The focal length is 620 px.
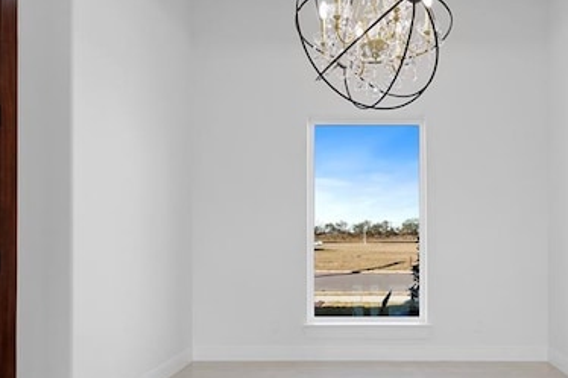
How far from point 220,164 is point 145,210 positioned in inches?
52.5

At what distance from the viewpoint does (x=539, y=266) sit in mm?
5317

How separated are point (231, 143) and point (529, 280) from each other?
9.81 feet

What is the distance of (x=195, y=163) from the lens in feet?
19.2

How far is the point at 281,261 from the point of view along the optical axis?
5.67 metres

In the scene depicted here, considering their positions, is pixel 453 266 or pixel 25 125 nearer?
pixel 25 125

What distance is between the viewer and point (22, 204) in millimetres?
3479

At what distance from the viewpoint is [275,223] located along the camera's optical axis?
570 cm

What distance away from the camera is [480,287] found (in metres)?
5.40

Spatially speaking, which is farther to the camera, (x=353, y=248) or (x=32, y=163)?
(x=353, y=248)

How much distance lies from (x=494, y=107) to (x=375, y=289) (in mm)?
2030

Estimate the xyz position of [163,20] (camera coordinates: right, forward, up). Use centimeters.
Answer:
(-93, 513, 131)

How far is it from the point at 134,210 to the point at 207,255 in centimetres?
148

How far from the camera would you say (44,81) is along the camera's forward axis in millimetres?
3519

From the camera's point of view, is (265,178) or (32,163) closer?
(32,163)

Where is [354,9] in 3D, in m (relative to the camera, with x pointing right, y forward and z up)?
(0.38, 3.31, 0.94)

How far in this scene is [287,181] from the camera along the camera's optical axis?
18.7 ft

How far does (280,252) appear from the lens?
5673 mm

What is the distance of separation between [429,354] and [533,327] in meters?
0.98

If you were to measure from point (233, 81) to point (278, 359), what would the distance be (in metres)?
2.57

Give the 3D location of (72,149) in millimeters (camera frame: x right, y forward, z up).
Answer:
(-1112, 3486, 202)
